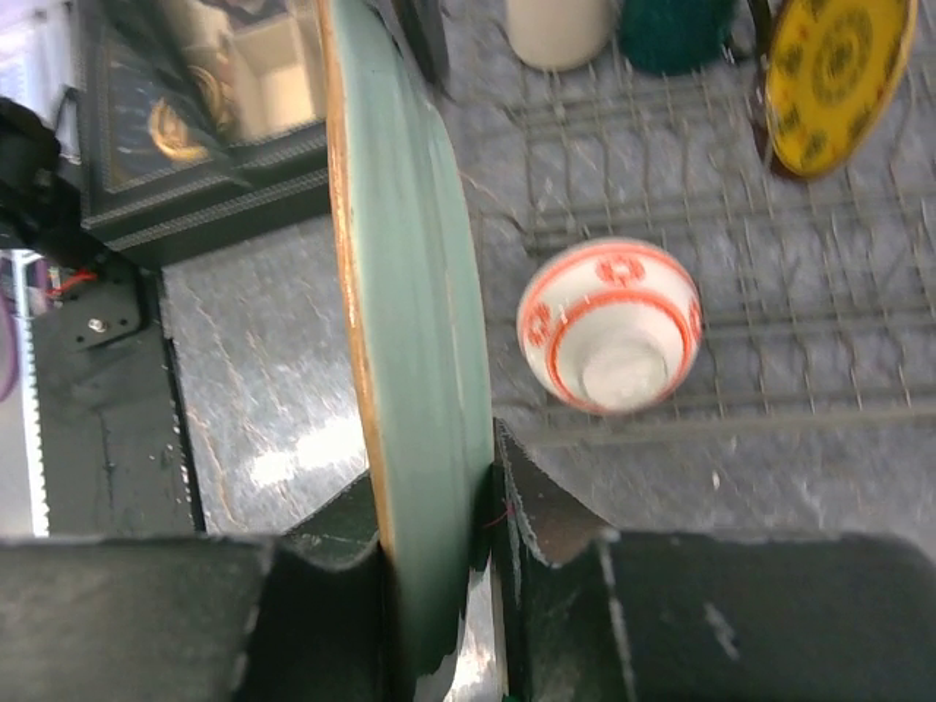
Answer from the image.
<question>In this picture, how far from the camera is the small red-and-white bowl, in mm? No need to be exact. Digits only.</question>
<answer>315</answer>
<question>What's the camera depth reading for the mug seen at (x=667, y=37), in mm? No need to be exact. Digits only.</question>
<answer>425</answer>
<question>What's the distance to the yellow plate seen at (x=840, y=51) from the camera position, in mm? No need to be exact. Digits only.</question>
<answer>360</answer>
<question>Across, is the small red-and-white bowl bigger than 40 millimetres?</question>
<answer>Yep.</answer>
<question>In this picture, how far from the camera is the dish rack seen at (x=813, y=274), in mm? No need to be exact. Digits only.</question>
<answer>401</answer>
